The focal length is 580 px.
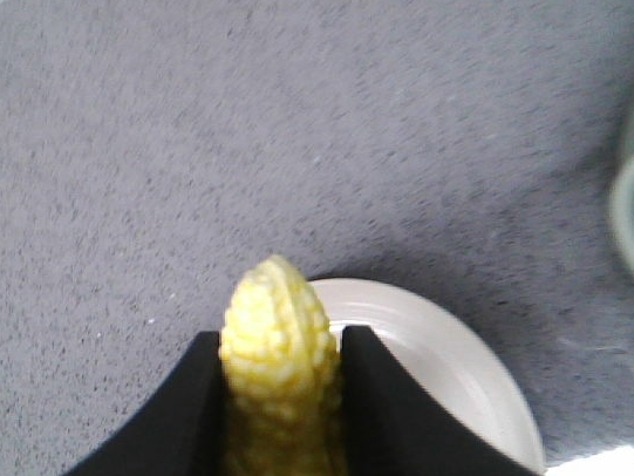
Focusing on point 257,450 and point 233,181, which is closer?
point 257,450

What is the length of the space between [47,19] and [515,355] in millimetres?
437

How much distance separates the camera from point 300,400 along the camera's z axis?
10.1cm

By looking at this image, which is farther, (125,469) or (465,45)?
(465,45)

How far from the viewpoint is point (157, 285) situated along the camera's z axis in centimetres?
39.0

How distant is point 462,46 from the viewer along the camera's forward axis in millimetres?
382

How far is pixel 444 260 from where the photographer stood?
13.62 inches

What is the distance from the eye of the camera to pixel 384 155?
37.2cm

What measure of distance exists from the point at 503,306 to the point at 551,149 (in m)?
0.098

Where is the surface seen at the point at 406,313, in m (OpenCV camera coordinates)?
(0.048, 0.041, 0.320)

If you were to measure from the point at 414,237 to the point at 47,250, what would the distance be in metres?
0.264

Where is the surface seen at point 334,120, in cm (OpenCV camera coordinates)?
(1.2, -7.9, 38.8)

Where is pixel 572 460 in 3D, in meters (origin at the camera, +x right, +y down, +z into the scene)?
(0.132, 0.115, 0.316)

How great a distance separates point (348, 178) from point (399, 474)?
1.007 ft

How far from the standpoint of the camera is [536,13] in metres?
0.376

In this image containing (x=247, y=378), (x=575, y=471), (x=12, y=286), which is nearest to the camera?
(x=247, y=378)

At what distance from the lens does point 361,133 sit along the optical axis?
0.380m

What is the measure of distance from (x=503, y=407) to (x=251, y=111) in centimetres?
24.5

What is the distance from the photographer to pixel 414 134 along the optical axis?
14.66 inches

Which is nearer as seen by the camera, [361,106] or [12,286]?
[361,106]

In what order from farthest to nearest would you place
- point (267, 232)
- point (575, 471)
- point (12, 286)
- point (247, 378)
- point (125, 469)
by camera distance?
point (12, 286) > point (267, 232) > point (575, 471) > point (247, 378) > point (125, 469)

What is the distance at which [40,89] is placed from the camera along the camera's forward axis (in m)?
0.453
